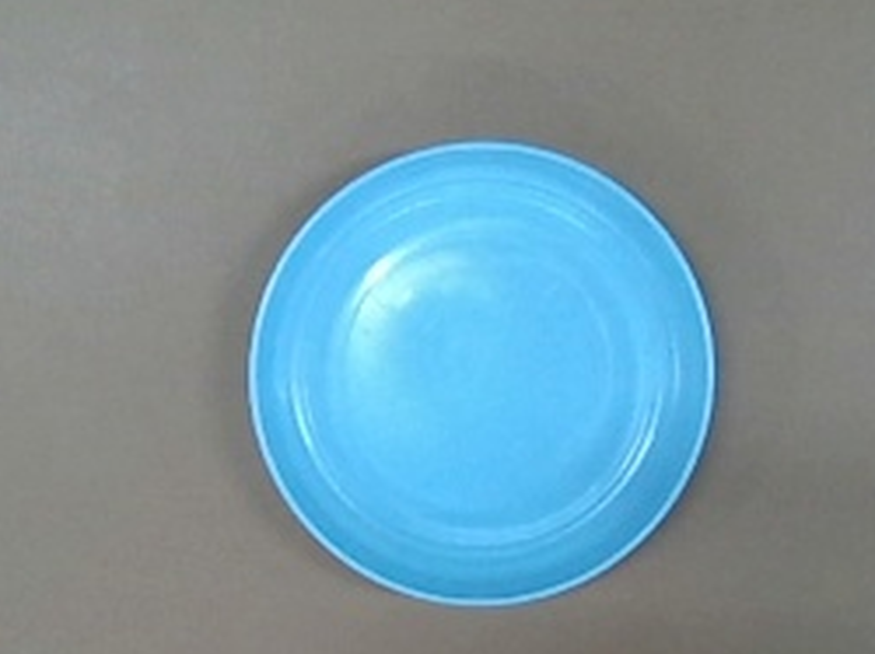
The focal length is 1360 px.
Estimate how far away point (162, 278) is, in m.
0.603
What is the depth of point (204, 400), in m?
0.611
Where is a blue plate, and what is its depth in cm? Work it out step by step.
Pixel: (477, 372)
Edges: (317, 210), (646, 539)
Apparent size = √((646 − 317)² + (539 − 210)²) = 465 px
Actual size ≈ 20.1 cm
Distance from the camera = focal length × actual size ÷ apparent size = 1360 × 20.1 ÷ 465 = 58.8 cm
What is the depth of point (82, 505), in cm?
61.7
